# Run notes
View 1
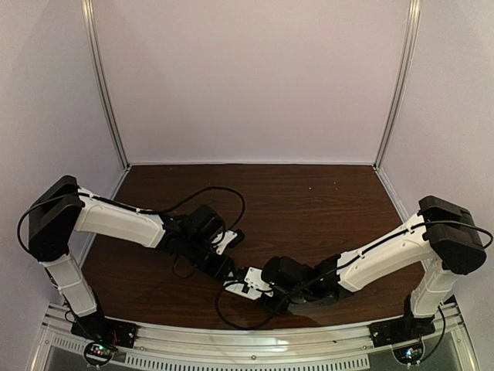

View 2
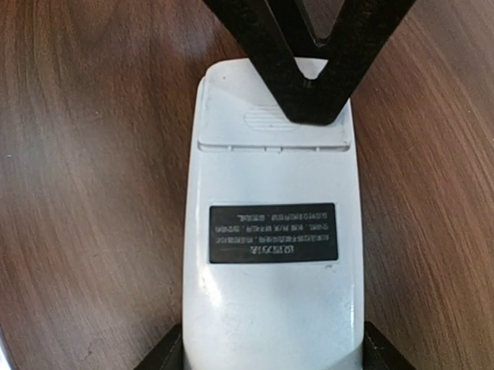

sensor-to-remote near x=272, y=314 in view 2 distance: 7.9 cm.
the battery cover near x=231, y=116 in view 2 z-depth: 9.2 cm.
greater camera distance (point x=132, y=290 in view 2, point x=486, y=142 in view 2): Point x=486, y=142 in view 2.
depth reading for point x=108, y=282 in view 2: 9.8 cm.
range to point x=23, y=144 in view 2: 10.4 cm.
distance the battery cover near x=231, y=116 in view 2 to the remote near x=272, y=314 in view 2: 5.9 cm.
